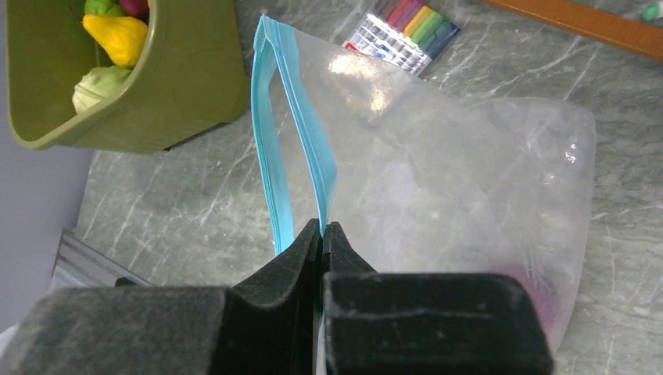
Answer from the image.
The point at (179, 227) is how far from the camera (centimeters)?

51

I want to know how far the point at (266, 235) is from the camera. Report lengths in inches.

17

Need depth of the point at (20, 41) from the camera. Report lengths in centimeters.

45

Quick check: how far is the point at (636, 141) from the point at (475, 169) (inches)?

5

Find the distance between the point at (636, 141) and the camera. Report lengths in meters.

0.28

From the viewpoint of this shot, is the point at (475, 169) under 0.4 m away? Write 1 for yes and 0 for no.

1

